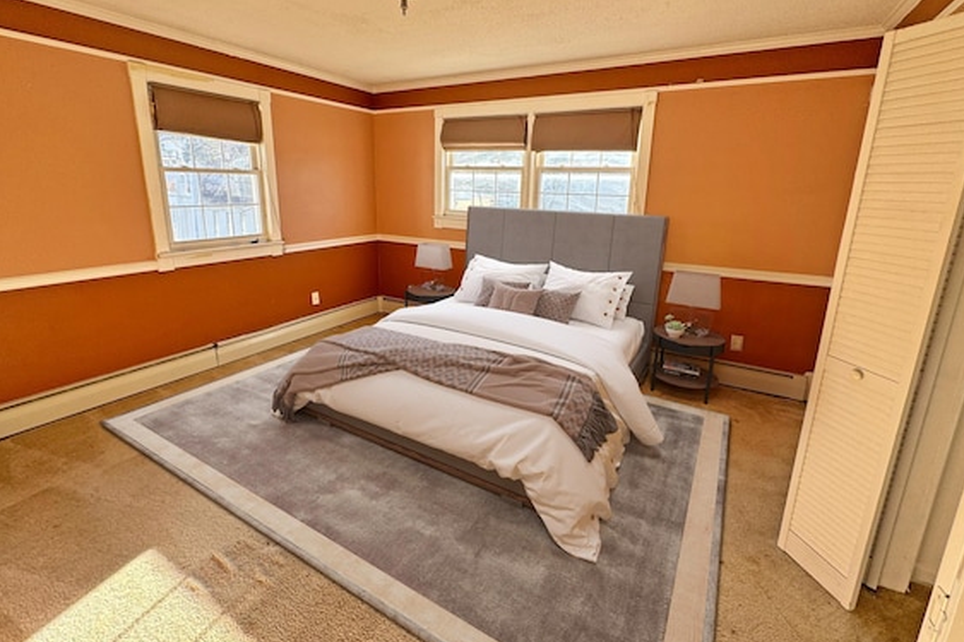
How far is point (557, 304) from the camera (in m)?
3.14
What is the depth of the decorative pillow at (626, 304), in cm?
337.1
